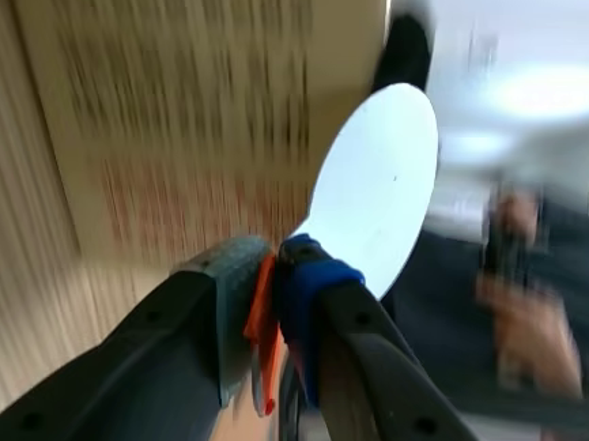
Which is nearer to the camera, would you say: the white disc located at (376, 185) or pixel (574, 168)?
white disc located at (376, 185)

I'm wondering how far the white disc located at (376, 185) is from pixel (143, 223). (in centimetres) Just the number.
8.0

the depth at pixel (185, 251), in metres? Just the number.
0.184

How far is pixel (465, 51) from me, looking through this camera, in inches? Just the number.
103.3

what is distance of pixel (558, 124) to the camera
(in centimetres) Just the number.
265.0

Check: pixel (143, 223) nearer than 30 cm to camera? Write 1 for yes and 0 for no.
1

